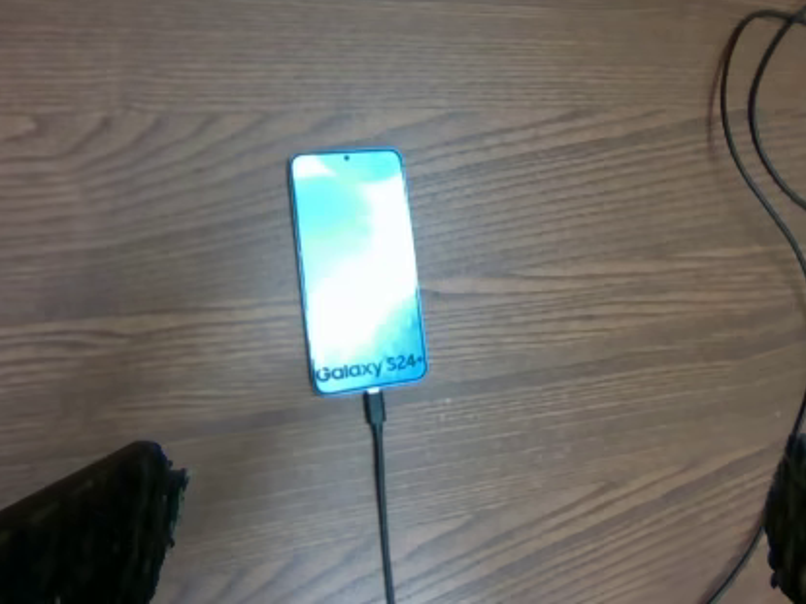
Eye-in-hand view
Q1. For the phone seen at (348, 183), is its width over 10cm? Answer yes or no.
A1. no

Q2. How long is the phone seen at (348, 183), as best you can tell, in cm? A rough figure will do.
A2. about 15cm

